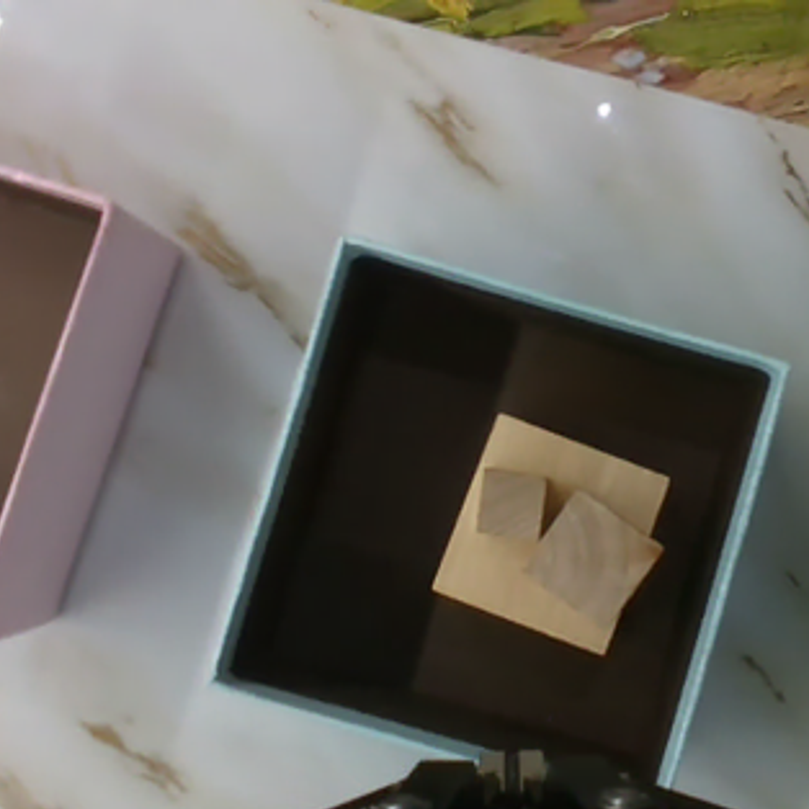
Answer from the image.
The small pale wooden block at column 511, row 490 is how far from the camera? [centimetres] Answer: It's roughly 35.0 cm from the lens.
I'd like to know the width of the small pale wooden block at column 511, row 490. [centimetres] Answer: About 2.0 cm, judging by the image.
